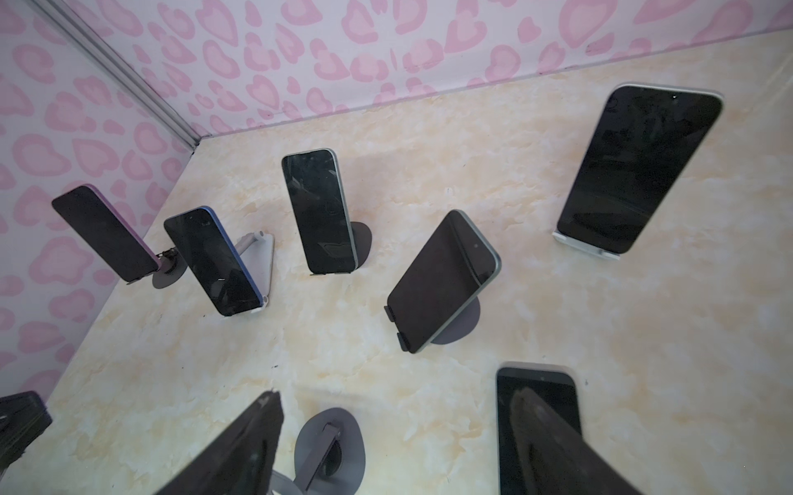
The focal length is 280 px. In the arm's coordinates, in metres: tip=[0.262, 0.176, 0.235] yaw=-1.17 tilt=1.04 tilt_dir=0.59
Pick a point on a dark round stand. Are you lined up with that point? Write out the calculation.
Dark round stand: pixel (461, 327)
Going straight down, the gripper lands at: (461, 419)
Gap right in the picture ≈ 0.011 m
Gap up in the picture ≈ 0.085 m
Picture right, in the arm's axes = (cos(yaw), sin(yaw)) = (cos(-1.17), sin(-1.17)) = (0.390, -0.921)
Picture up, in the arm's axes = (-sin(yaw), cos(yaw)) = (0.921, 0.390)
Move = gap right · picture right + gap up · picture up = 0.011 · (0.390, -0.921) + 0.085 · (0.921, 0.390) = (0.083, 0.023) m
New position = tip + move = (0.262, 0.176) + (0.083, 0.023) = (0.345, 0.199) m
Length of the move = √(0.083² + 0.023²) = 0.086 m
Lined up (within 0.02 m)? 0.086 ≥ 0.02, so no
